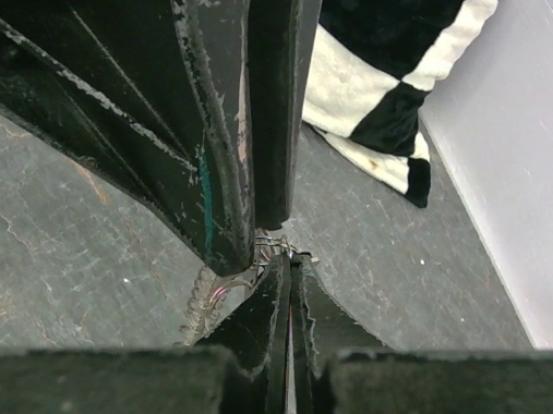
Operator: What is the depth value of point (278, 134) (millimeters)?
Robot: Estimated at 122 millimeters.
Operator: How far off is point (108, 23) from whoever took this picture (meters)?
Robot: The depth is 0.093 meters.
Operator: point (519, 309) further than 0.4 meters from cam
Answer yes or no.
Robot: yes
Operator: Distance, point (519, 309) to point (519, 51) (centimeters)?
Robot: Approximately 38.7 centimeters.
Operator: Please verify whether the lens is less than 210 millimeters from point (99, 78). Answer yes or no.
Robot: yes
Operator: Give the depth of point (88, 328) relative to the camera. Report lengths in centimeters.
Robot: That's 41.4 centimeters.
